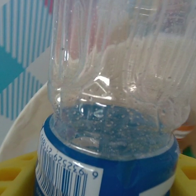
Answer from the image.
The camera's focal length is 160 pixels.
The lateral offset of the bin at column 23, row 122 from the gripper fingertips is 7.8 cm to the left.
Along the gripper's pointing direction, the bin at column 23, row 122 lies ahead of the fingertips by 6.9 cm.
